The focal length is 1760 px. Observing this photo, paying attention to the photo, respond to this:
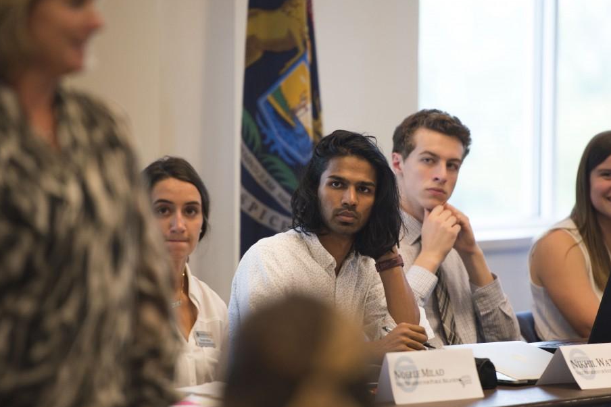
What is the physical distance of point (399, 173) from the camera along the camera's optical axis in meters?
6.62

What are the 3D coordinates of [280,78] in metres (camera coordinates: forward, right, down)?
(7.87, -0.11, -0.56)

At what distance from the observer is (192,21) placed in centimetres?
849

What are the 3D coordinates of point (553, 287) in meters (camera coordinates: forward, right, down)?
(6.20, 0.87, 0.30)

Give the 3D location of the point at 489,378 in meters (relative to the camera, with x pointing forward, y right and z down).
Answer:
(4.17, 0.44, 0.42)

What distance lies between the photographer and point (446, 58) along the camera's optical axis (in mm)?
11076

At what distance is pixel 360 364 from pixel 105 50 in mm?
5763

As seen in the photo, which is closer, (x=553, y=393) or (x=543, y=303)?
(x=553, y=393)

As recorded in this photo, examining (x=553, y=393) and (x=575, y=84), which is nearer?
(x=553, y=393)

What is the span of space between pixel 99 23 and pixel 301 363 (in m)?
0.85

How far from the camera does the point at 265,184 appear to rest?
7.82 metres

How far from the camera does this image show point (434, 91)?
11.0 meters

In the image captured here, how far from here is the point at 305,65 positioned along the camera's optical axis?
313 inches

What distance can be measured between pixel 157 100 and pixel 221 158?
43.7 inches

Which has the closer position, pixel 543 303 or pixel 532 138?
pixel 543 303

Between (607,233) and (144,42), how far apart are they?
2.09m

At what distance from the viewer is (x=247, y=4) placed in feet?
27.2

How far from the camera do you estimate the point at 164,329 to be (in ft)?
6.88

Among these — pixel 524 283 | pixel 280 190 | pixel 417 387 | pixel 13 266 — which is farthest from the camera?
pixel 524 283

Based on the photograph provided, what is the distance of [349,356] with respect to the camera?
127cm

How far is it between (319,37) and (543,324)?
3.43 meters

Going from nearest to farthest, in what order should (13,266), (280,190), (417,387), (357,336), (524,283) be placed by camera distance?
(357,336) < (13,266) < (417,387) < (280,190) < (524,283)

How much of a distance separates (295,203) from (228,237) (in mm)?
3260
